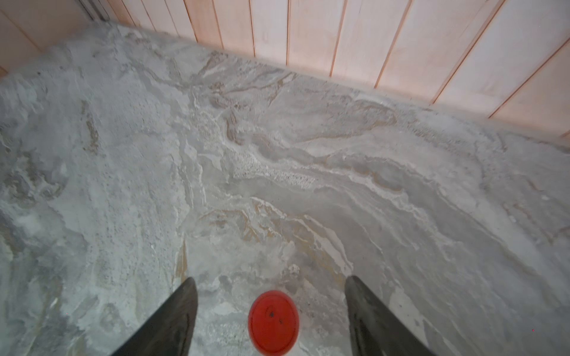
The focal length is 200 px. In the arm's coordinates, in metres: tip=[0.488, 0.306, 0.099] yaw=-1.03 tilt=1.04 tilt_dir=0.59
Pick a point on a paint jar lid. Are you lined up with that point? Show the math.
Paint jar lid: pixel (274, 315)
Going straight down, the gripper lands at: (280, 295)
Error right in the picture ≈ -0.004 m
Error up in the picture ≈ -0.011 m
Picture right, in the arm's axes = (cos(yaw), sin(yaw)) = (cos(-1.03), sin(-1.03)) = (0.515, -0.857)
Picture up, in the arm's axes = (-sin(yaw), cos(yaw)) = (0.857, 0.515)
Move = error right × picture right + error up × picture up = -0.004 × (0.515, -0.857) + (-0.011) × (0.857, 0.515) = (-0.011, -0.002) m
New position = tip + move = (0.488, 0.306) + (-0.011, -0.002) = (0.477, 0.304) m
Distance to move = √((-0.011)² + (-0.002)²) = 0.011 m
Lined up (within 0.02 m)? 0.011 < 0.02, so yes
